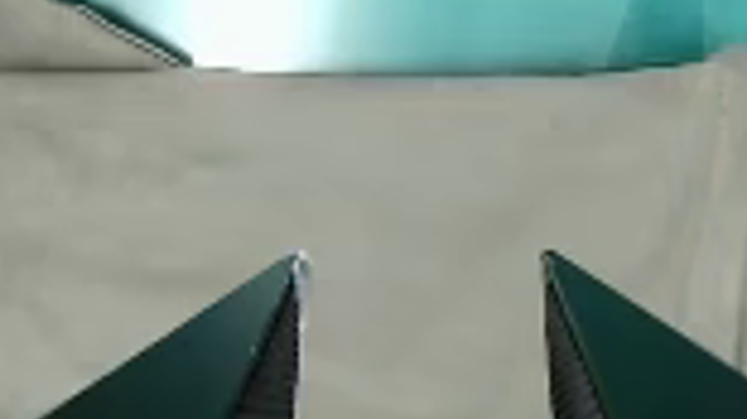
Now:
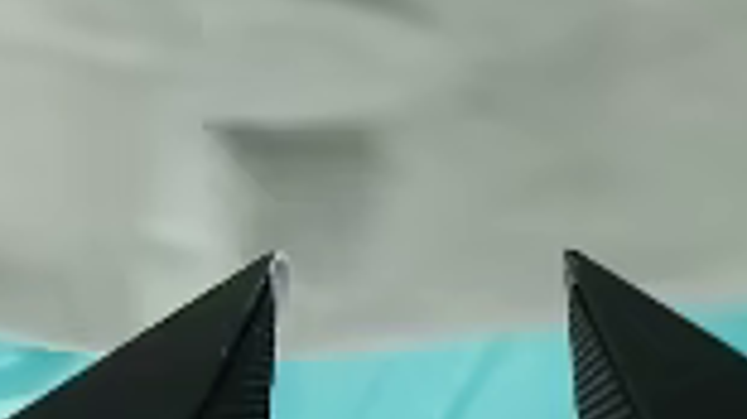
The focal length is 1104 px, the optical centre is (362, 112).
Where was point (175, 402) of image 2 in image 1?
on the gripper
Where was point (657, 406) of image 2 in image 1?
on the gripper
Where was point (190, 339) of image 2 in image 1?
on the gripper
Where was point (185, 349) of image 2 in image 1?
on the gripper
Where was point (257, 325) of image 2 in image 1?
on the gripper
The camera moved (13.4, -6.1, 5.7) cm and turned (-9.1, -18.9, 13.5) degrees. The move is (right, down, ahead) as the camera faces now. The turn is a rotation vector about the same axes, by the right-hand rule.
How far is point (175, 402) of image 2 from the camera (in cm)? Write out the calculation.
In image 1: it moves with the camera, so can't triangulate
Depth by eye ≈ 11.9 cm
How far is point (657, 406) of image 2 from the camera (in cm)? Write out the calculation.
In image 1: it moves with the camera, so can't triangulate
Depth by eye ≈ 11.9 cm
